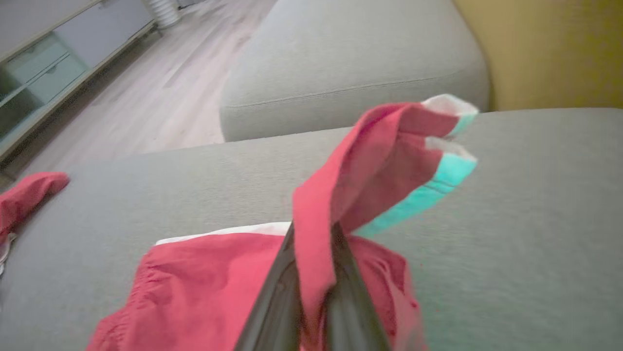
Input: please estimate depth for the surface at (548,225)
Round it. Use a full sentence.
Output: The surface at (548,225) is at a depth of 7 in.
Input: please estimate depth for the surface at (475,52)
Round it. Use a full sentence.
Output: The surface at (475,52) is at a depth of 17 in.
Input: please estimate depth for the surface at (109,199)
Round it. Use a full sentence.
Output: The surface at (109,199) is at a depth of 14 in.
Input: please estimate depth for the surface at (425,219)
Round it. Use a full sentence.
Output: The surface at (425,219) is at a depth of 8 in.
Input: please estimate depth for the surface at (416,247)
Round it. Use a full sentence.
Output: The surface at (416,247) is at a depth of 8 in.
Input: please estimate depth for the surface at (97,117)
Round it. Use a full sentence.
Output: The surface at (97,117) is at a depth of 64 in.
